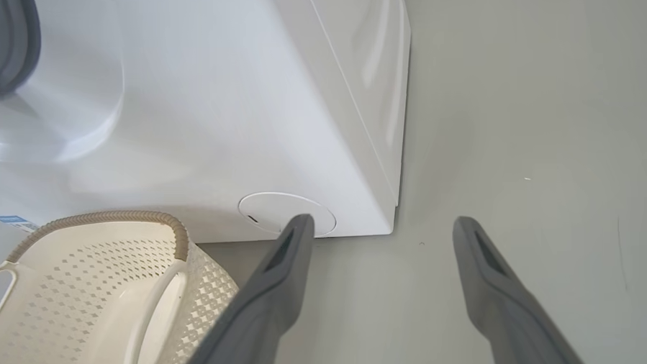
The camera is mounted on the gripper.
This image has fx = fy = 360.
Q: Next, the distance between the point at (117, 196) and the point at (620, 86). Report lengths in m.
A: 0.608 m
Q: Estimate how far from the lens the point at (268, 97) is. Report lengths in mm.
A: 242 mm
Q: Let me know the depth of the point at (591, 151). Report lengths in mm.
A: 360 mm
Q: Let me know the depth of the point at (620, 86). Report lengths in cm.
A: 38.5 cm
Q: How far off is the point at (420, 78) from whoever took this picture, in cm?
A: 53.7 cm
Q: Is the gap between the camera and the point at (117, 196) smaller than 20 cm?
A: no
